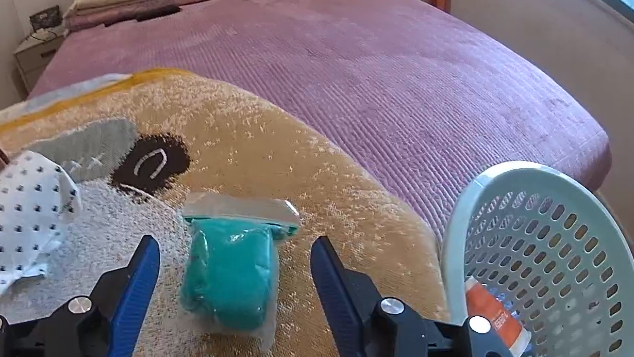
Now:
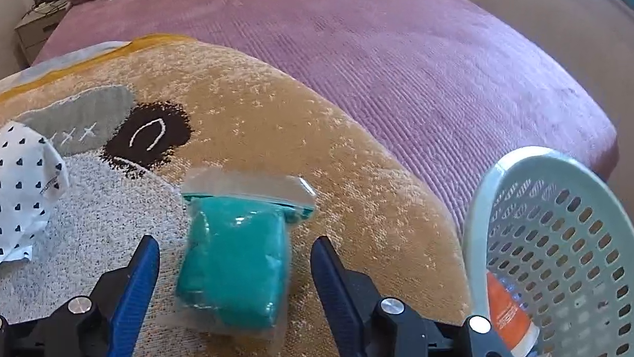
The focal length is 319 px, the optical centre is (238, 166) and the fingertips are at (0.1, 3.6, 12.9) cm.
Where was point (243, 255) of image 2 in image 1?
[237, 267]
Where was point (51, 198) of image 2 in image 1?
[66, 220]
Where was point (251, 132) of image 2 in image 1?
[244, 161]
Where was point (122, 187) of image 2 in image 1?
[129, 211]
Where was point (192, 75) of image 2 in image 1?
[189, 108]
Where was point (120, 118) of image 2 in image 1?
[125, 148]
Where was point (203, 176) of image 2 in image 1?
[202, 200]
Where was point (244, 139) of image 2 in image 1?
[237, 167]
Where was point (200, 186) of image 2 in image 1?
[199, 209]
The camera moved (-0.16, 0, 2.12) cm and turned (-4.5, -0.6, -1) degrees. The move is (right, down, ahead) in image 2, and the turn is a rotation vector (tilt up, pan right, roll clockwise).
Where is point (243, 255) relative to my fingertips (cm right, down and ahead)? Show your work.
Same point in image 1: (237, 267)
Lens distortion: too large to triangulate
Estimated depth ~ 10.7 cm
Right of the camera = (x - centre x) * depth / focal length = (243 - 238) * 10.7 / 319 = 0.2 cm
Down from the camera = (y - centre y) * depth / focal length = (255 - 166) * 10.7 / 319 = 3.0 cm
Offset = (right, down, depth) - fingertips = (0.2, 3.0, 10.7) - (0.1, 3.6, 12.9) = (0.1, -0.6, -2.2) cm
Is that point where the fingertips would close? maybe
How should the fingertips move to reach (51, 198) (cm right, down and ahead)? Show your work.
Same point in image 1: (66, 220)
Lens distortion: too large to triangulate
Estimated depth ~ 13.9 cm
Right of the camera ~ -9.3 cm
Down from the camera ~ 1.6 cm
Offset = (right, down, depth) - fingertips = (-9.3, 1.6, 13.9) - (0.1, 3.6, 12.9) = (-9.4, -2.0, 1.0) cm
Is that point where the fingertips would close? no
